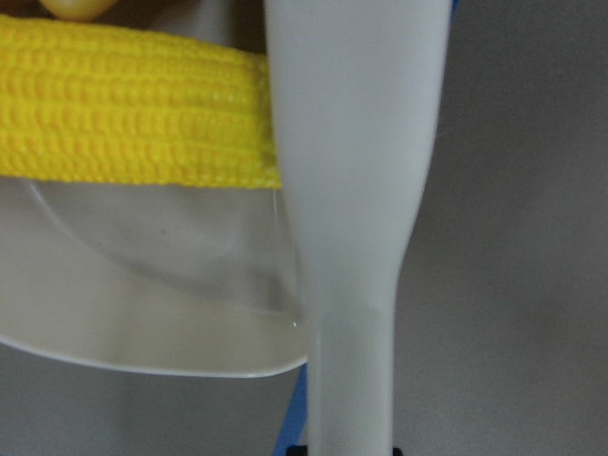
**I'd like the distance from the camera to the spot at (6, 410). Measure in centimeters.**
27.5 centimeters

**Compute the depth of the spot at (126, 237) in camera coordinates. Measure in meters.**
0.208 meters

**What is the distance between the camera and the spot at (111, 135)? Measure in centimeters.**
14.2 centimeters

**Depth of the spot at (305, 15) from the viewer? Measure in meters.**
0.106 meters

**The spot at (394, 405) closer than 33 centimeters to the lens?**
yes

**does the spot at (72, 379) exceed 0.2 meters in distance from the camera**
yes

